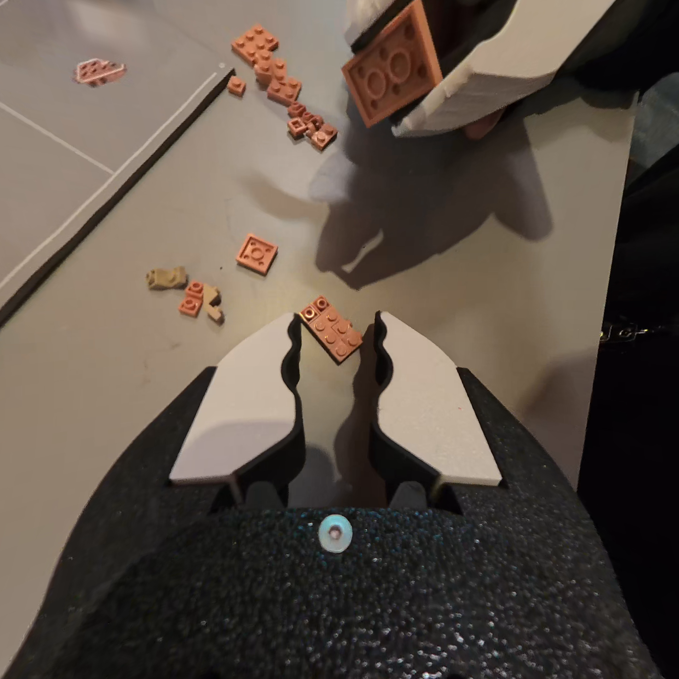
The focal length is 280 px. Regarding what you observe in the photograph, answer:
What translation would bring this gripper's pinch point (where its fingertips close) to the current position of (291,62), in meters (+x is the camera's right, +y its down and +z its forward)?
(-0.029, -0.159, 0.031)

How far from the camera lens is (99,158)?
5.47 inches

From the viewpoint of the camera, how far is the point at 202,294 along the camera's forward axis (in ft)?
0.444

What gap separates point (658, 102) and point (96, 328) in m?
2.588

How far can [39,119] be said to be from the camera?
0.449 feet

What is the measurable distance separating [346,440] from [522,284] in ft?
0.466

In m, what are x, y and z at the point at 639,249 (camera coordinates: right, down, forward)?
(0.197, -0.059, 0.187)

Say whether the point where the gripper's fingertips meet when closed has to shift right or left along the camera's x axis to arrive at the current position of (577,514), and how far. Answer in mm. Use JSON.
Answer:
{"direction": "right", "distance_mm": 47}

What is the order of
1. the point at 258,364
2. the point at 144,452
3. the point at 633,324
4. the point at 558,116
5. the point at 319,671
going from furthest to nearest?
the point at 558,116 → the point at 633,324 → the point at 258,364 → the point at 144,452 → the point at 319,671

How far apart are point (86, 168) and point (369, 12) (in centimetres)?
14.7

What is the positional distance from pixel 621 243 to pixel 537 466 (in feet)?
0.748

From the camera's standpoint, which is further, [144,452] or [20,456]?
[20,456]

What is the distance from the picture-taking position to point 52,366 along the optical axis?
12.2 centimetres

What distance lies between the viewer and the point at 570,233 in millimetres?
190

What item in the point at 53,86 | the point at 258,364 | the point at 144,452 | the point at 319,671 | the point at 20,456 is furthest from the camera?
the point at 53,86

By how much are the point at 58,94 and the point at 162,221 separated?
0.080 meters

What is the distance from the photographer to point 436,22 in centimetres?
12.0

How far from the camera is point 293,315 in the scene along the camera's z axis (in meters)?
0.121

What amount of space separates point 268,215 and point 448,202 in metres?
0.110

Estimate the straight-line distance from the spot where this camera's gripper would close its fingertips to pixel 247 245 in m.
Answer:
0.059

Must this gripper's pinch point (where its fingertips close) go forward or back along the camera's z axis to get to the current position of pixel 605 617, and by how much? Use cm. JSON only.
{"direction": "back", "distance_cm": 9.9}

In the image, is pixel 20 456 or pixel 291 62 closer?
pixel 20 456

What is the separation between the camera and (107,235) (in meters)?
0.136

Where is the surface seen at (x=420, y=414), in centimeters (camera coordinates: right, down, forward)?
(2.2, 2.0, 7.6)

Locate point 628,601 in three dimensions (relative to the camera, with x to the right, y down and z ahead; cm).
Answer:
(14.7, 13.3, 14.5)

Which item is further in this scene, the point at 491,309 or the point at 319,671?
the point at 491,309

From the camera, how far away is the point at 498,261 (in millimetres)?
176
